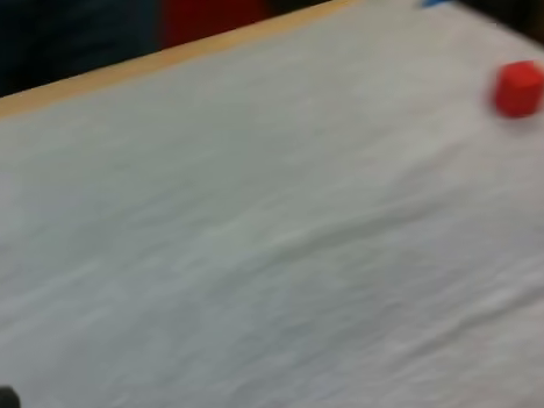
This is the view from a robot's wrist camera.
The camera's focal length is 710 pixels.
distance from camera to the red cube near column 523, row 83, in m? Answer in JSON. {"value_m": 0.693}
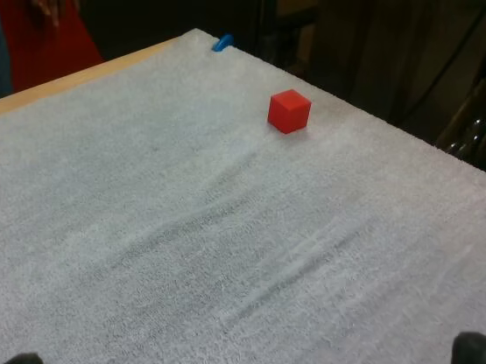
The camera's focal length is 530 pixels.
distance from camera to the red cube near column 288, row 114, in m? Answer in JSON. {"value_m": 0.689}
